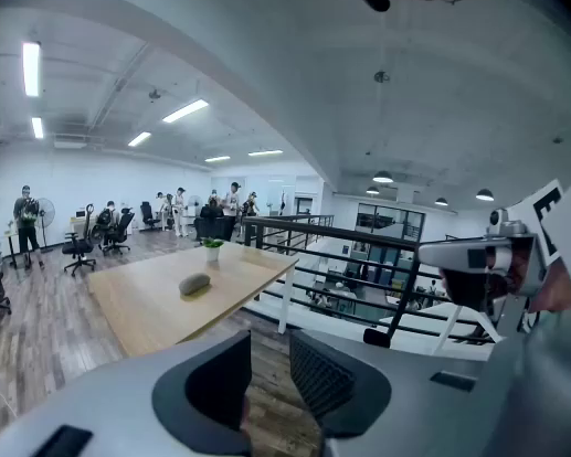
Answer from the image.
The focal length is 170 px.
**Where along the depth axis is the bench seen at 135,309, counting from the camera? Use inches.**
~17.6 inches

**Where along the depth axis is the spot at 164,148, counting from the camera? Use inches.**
~195.9 inches

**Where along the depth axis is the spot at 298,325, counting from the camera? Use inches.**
~56.5 inches

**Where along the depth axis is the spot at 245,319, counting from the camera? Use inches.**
~61.1 inches

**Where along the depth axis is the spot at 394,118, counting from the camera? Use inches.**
~119.0 inches

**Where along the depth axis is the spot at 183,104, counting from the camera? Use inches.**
~124.0 inches

